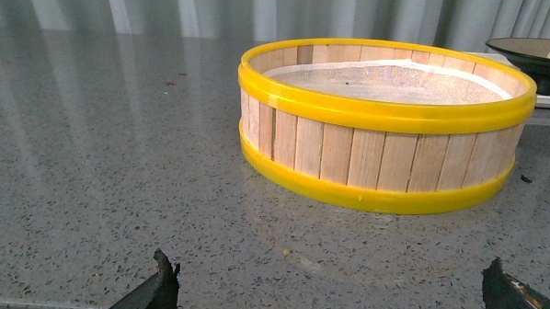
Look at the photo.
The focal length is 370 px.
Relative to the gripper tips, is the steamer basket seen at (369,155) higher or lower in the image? higher
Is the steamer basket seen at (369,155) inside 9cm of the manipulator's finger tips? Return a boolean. false
